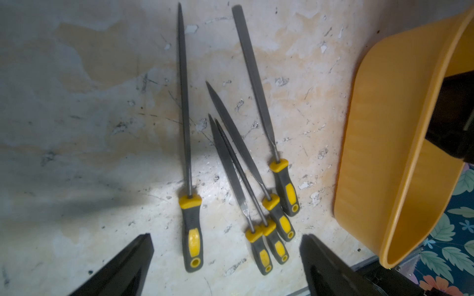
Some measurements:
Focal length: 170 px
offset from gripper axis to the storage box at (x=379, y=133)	right 145 millimetres, then up 28 millimetres
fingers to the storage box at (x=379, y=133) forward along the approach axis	87 millimetres
